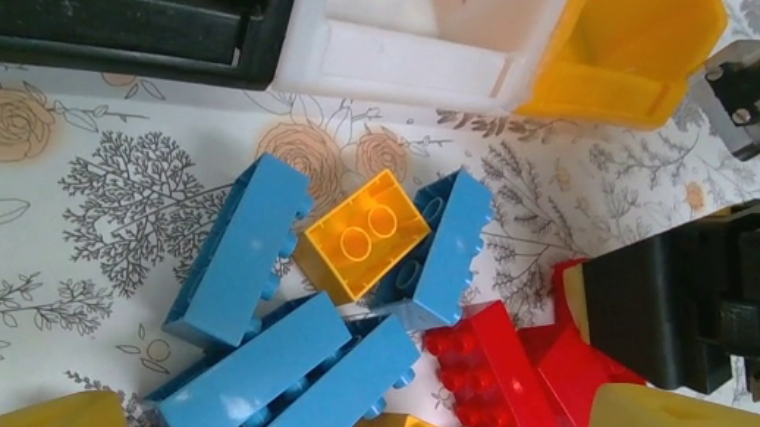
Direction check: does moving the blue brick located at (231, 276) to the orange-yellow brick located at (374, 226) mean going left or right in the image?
Right.
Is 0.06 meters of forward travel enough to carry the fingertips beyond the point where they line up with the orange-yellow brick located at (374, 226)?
No.
